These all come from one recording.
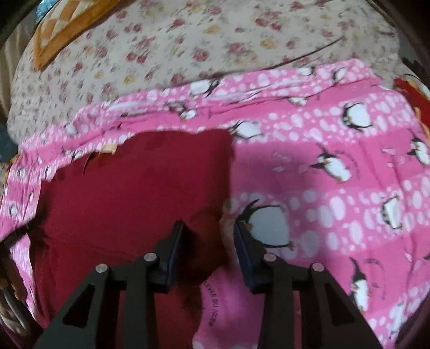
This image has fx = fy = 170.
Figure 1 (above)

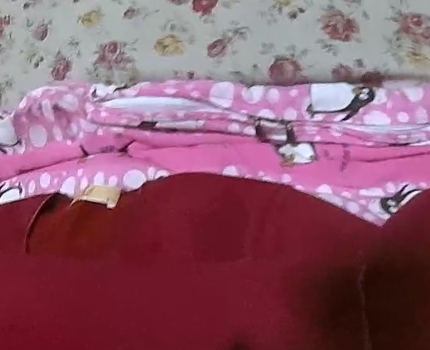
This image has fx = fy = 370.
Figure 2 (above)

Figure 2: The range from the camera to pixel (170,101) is 0.284 meters.
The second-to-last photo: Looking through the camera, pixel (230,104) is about 0.235 meters away.
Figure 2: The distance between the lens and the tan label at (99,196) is 0.283 meters.
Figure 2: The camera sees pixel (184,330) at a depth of 0.156 meters.
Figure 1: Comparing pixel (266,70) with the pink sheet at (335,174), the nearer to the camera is the pink sheet at (335,174).
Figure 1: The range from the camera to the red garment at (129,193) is 0.153 meters.
